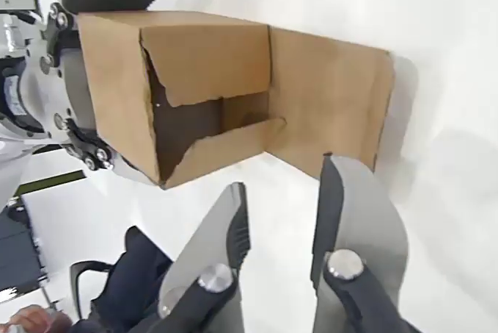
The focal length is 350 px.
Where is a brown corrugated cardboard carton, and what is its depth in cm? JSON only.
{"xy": [189, 93], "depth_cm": 17.9}
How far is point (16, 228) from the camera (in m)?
4.397
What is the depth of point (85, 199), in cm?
301.0
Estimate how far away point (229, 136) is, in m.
0.199
